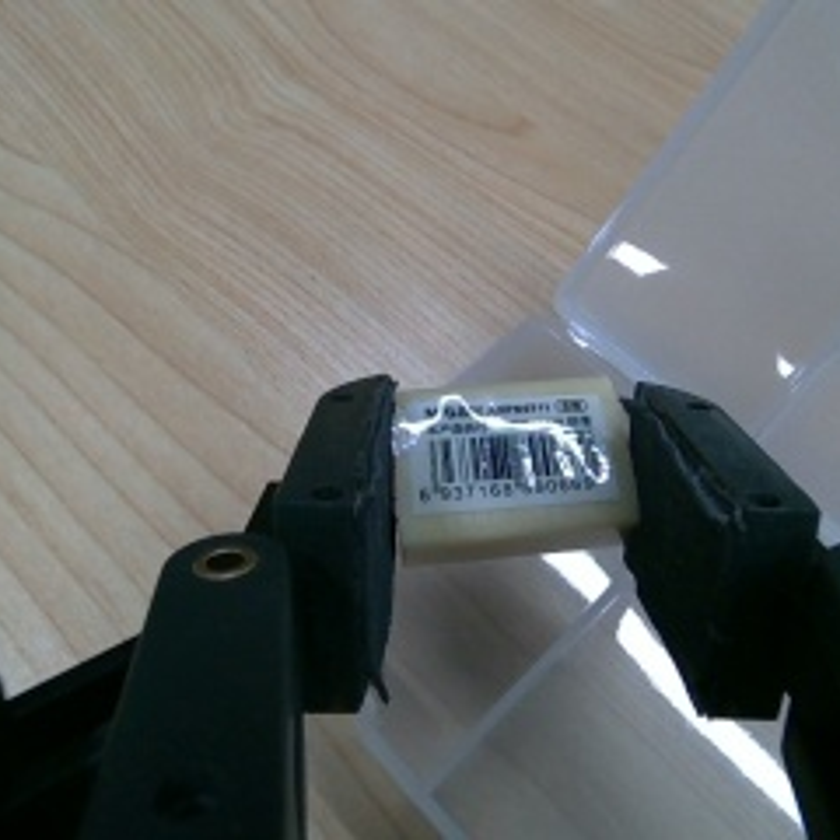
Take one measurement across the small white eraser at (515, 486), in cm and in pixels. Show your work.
True size ~ 2.3 cm
Edge pixels: (508, 382), (520, 553)
Size in the image = sqrt((520 - 508)**2 + (553 - 382)**2) = 171 px
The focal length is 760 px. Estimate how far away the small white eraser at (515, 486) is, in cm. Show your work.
Distance from the camera = focal length * true size / size in the image = 760 * 2.3 / 171 = 10.2 cm
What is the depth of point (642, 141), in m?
0.19
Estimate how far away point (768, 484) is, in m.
0.08
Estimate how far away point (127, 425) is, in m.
0.14
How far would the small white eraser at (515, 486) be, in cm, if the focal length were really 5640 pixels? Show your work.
Distance from the camera = focal length * true size / size in the image = 5640 * 2.3 / 171 = 75.9 cm
